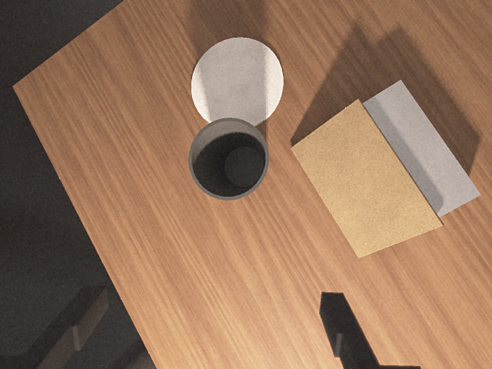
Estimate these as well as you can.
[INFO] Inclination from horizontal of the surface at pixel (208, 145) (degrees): 82
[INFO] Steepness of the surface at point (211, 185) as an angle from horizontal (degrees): 82
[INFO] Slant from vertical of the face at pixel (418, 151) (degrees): 90
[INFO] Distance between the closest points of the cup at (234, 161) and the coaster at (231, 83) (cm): 1.5
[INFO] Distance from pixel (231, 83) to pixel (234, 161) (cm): 8.8
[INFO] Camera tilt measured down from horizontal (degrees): 79
